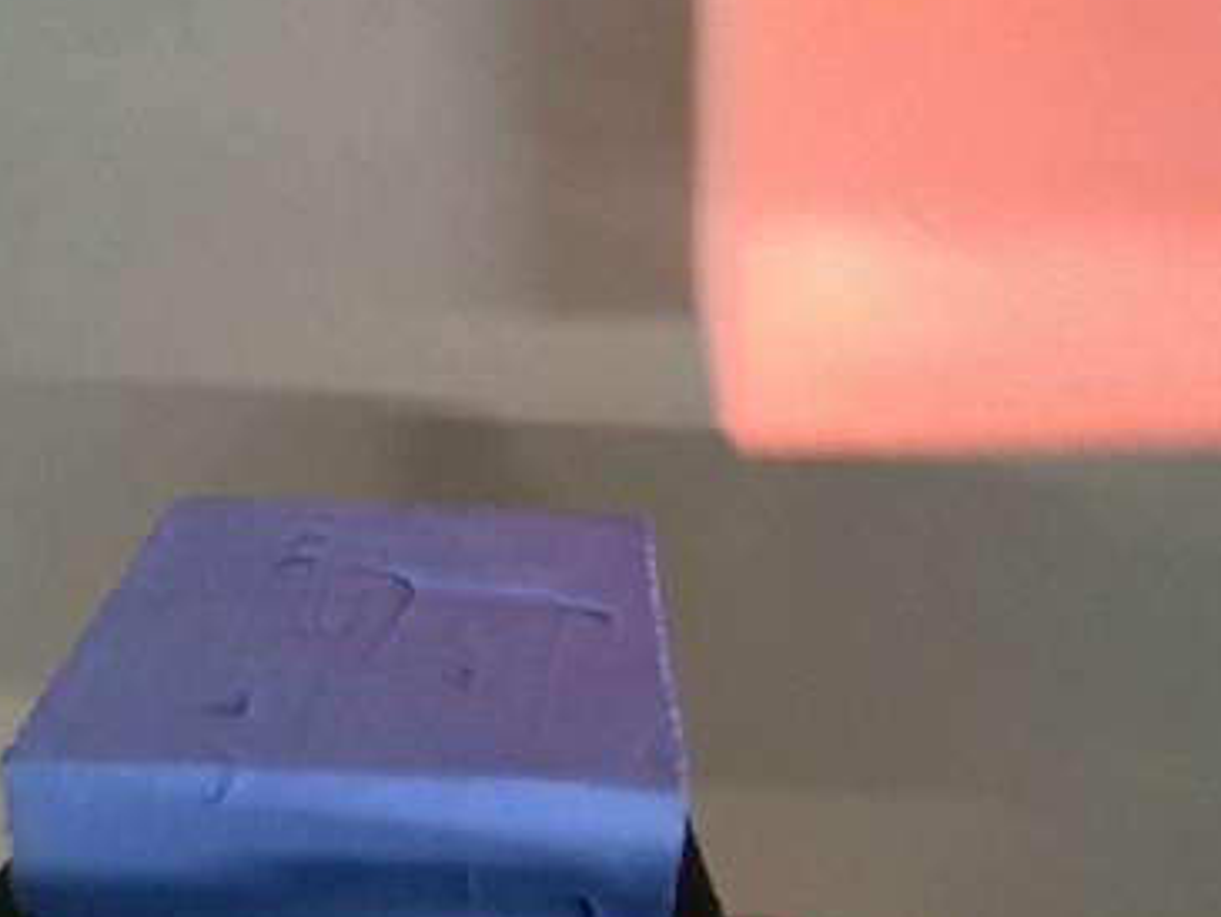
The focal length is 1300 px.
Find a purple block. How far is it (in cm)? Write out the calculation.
Location: (349, 774)
Edge pixels: (15, 838), (680, 838)
Apparent size = 680 - 15 = 665 px
Physical size ≈ 6.1 cm
Distance = focal length × physical size / apparent size = 1300 × 6.1 / 665 = 11.9 cm
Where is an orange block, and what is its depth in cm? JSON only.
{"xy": [1018, 105], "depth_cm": 13.0}
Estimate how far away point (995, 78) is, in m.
0.13
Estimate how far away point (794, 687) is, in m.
0.23
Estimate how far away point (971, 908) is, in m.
0.24
